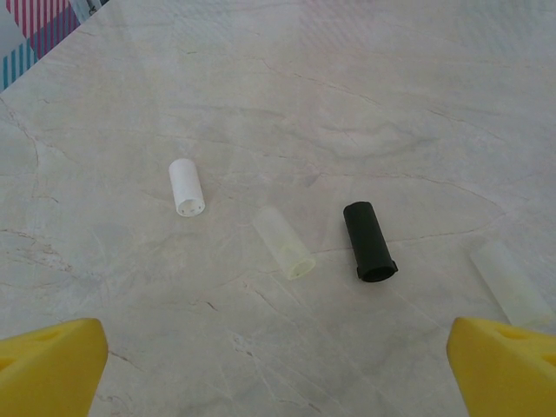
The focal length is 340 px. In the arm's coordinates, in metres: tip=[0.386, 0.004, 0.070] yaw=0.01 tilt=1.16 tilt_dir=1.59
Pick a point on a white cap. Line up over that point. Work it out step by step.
White cap: at (184, 177)
Going straight down, the gripper lands at: (278, 385)
Error right in the image: about -0.049 m
Error up in the image: about 0.101 m
Image right, in the arm's axes = (cos(yaw), sin(yaw)) = (cos(0.01), sin(0.01)) = (1.000, 0.010)
Image up, in the arm's axes = (-sin(yaw), cos(yaw)) = (-0.010, 1.000)
Move = error right * image right + error up * image up = -0.049 * (1.000, 0.010) + 0.101 * (-0.010, 1.000) = (-0.050, 0.101) m
Target = tip + move = (0.386, 0.004) + (-0.050, 0.101) = (0.336, 0.105) m
Distance to move = sqrt((-0.050)^2 + 0.101^2) = 0.113 m
Lined up to begin with (within 0.02 m)? 0.113 >= 0.02, so no
